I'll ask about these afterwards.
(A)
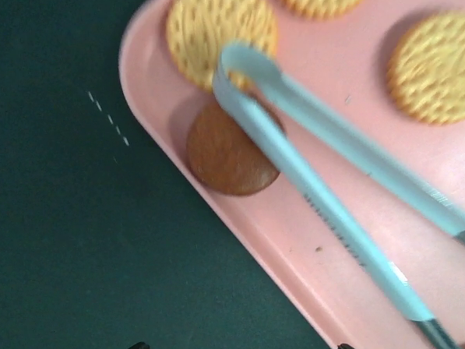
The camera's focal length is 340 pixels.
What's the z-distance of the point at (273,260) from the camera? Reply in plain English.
The point at (273,260) has a depth from the camera of 0.17 m.

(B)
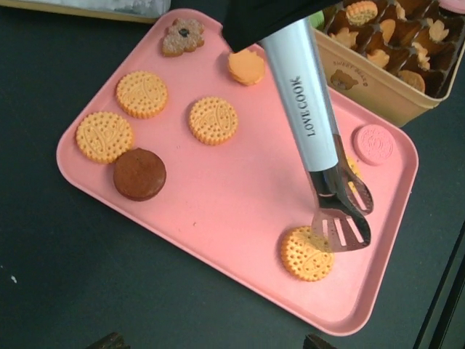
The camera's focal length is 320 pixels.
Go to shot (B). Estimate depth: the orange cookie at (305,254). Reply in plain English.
From the lens, the orange cookie at (305,254) is about 0.28 m away.

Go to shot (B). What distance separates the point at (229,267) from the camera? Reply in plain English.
As far as I can tell, the point at (229,267) is 0.27 m from the camera.

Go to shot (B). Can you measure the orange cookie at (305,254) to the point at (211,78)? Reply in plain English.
As the crow flies, the orange cookie at (305,254) to the point at (211,78) is 0.19 m.

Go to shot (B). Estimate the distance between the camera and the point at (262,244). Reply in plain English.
The point at (262,244) is at a depth of 0.28 m.

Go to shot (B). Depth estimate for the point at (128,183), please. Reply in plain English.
The distance between the camera and the point at (128,183) comes out to 0.26 m.

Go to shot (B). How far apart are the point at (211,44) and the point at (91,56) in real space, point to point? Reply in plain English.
A string stretched from the point at (211,44) to the point at (91,56) would measure 0.12 m.

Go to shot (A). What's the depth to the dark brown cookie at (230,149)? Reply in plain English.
The camera sees the dark brown cookie at (230,149) at a depth of 0.14 m.

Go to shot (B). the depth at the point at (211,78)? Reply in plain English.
In camera coordinates, the point at (211,78) has a depth of 0.32 m.

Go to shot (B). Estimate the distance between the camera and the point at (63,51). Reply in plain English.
From where the picture was taken, the point at (63,51) is about 0.30 m away.

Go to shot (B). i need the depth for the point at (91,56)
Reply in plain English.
In camera coordinates, the point at (91,56) has a depth of 0.30 m.

